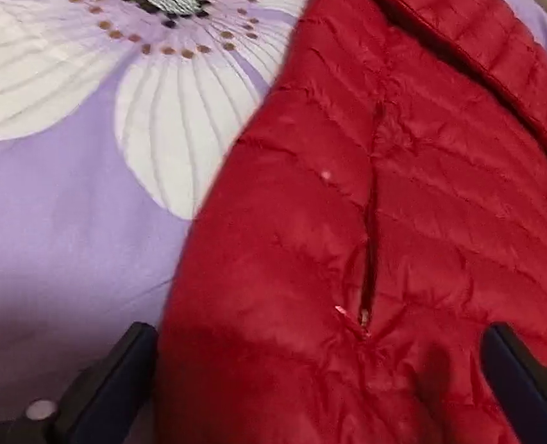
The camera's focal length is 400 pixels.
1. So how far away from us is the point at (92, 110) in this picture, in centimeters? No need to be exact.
13 centimeters
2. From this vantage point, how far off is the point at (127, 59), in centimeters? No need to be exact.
15 centimeters
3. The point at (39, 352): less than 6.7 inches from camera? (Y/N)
Y
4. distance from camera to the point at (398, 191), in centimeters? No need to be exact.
16 centimeters
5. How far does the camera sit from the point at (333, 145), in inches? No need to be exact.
6 inches
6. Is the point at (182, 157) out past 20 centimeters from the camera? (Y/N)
N
